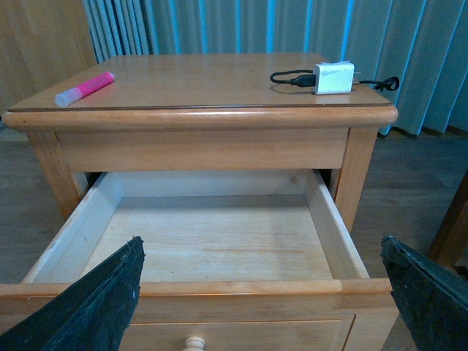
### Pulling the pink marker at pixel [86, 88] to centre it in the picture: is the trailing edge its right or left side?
Left.

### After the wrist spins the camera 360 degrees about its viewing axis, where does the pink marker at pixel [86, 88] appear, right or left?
Left.

